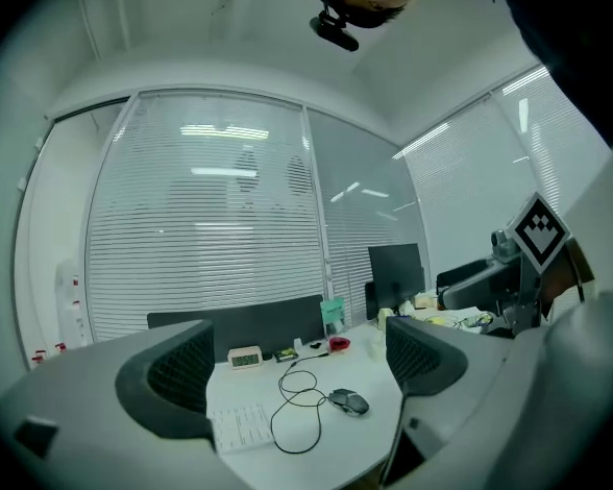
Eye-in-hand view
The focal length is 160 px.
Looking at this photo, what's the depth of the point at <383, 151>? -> 138 centimeters
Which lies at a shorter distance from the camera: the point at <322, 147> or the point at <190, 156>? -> the point at <190, 156>
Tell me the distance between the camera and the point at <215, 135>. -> 75 centimeters
